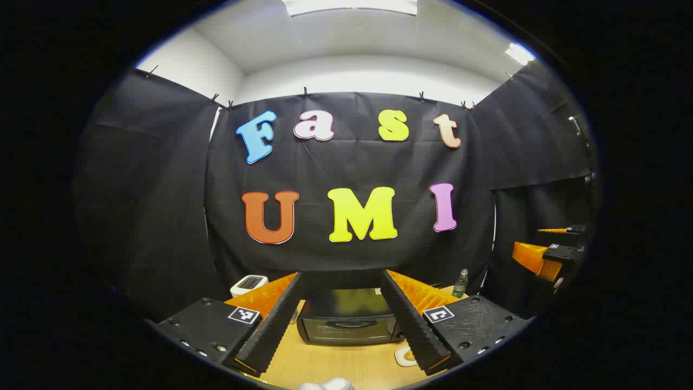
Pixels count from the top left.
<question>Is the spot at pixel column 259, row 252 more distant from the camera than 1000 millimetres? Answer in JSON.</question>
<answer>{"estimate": false}</answer>
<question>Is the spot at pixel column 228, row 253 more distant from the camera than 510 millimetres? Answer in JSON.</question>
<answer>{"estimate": true}</answer>
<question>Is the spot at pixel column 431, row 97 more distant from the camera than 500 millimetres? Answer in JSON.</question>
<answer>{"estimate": true}</answer>
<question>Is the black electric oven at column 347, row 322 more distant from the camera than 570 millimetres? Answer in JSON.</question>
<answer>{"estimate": false}</answer>
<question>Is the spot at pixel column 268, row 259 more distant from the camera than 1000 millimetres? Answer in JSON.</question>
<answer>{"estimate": false}</answer>
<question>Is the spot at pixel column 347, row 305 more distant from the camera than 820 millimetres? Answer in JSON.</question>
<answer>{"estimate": false}</answer>
